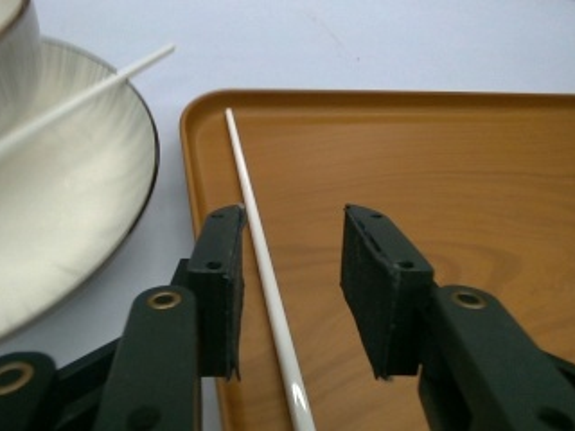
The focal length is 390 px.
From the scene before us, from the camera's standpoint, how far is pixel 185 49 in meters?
0.265

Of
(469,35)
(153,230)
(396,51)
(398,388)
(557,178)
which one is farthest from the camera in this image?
(469,35)

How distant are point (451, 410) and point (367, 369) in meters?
0.087

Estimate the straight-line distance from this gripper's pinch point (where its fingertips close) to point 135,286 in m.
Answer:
0.074

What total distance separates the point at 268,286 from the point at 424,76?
0.763 ft

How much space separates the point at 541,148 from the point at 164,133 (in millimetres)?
248

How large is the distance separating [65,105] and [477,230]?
0.217 meters

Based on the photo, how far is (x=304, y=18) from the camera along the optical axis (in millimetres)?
330

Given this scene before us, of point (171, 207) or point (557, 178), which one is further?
point (557, 178)

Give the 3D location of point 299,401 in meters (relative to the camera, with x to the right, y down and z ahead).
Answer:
(0.004, 0.064, 0.135)

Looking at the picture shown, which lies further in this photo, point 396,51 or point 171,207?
point 396,51

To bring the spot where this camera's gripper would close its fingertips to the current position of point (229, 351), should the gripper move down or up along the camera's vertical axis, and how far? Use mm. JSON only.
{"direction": "down", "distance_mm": 20}

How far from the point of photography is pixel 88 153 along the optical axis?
0.582 ft

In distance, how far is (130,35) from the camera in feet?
0.859

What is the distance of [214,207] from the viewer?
18.1 centimetres

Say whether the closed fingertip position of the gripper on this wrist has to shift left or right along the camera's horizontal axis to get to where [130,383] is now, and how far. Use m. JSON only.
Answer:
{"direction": "left", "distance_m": 0.021}

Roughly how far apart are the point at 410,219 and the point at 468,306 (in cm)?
13.8

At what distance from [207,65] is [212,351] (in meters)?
0.225

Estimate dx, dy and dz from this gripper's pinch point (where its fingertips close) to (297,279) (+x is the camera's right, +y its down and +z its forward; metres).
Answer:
(0.004, 0.020, 0.053)

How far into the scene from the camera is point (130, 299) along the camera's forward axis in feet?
0.486

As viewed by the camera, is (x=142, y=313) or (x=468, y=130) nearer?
(x=142, y=313)

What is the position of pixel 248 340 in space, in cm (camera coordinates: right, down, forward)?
(-1.5, 4.7, 14.6)

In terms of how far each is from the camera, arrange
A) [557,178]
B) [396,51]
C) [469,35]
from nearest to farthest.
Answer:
[557,178]
[396,51]
[469,35]

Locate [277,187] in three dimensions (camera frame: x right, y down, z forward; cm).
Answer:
(-0.6, -1.4, 19.8)

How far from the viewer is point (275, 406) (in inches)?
5.28

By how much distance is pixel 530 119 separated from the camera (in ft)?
0.982

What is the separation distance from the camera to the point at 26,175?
16.5cm
